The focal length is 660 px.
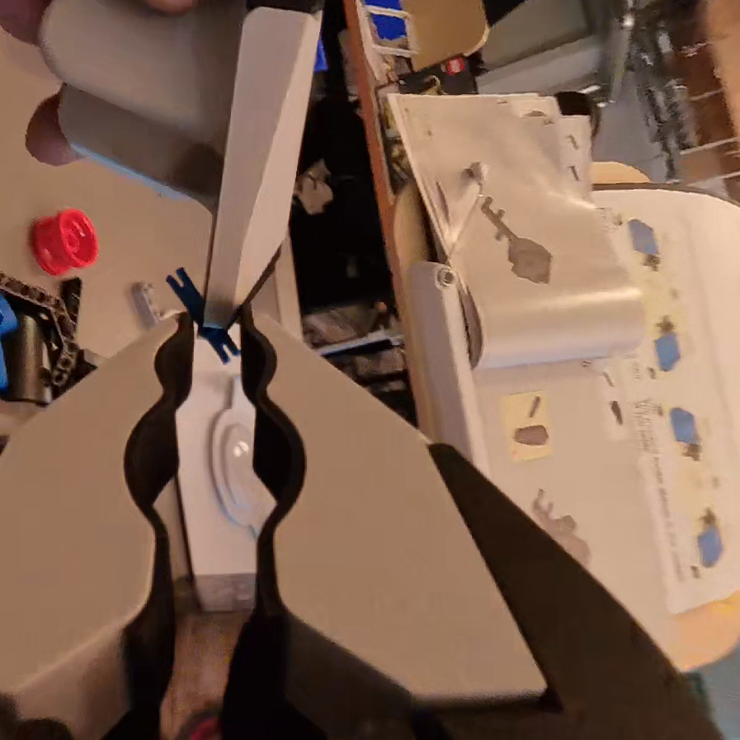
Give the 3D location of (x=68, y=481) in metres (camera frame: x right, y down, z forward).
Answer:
(-0.040, 0.015, 0.080)

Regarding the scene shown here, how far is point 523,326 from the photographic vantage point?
0.418m

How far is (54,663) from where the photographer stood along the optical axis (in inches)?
2.33

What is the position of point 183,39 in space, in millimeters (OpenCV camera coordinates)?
(-41, -71, 139)

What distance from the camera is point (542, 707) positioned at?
6.8cm

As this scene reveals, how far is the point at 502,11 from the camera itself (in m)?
2.003

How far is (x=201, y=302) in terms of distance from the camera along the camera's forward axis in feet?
0.475

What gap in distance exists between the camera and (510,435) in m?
0.422

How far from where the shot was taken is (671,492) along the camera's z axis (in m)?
0.494

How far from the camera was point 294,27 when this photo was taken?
5.25 inches

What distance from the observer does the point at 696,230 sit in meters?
0.565

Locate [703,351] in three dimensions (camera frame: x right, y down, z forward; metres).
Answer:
(0.223, -0.013, 0.539)
